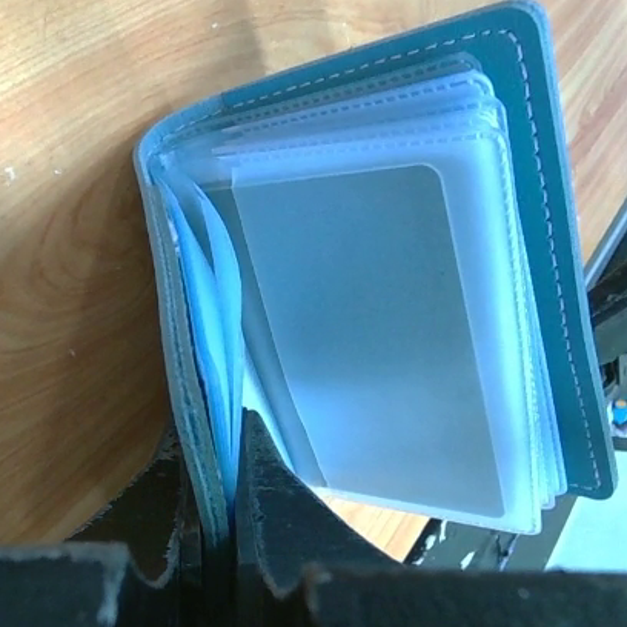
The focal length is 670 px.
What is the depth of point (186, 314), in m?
0.11
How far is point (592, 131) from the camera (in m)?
0.34
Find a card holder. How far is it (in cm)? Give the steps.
Location: (357, 199)
Endpoints: (161, 321), (576, 258)
Span in pixels = sqrt((576 - 161)**2 + (321 - 258)**2) = 420 px
Physical span ~ 7.2 cm
Depth = focal length * physical span / span in pixels = 670 * 7.2 / 420 = 11.5 cm
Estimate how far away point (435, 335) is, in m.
0.12
